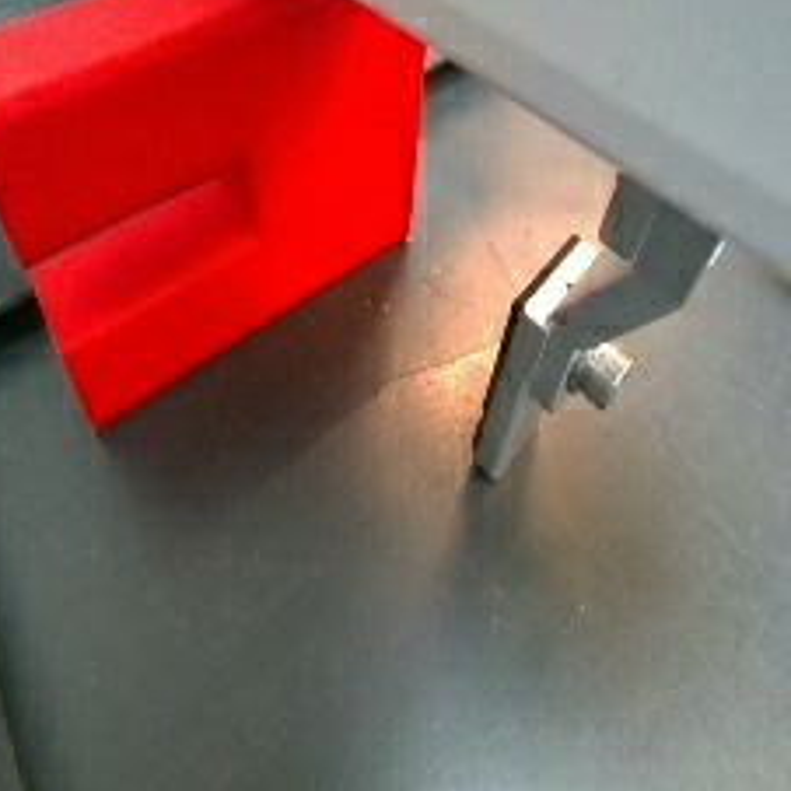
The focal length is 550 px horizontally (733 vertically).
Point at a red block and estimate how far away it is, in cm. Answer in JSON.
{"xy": [173, 162], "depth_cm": 11.7}
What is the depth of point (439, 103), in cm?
20.7
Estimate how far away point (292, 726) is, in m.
0.103
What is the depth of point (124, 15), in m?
0.108
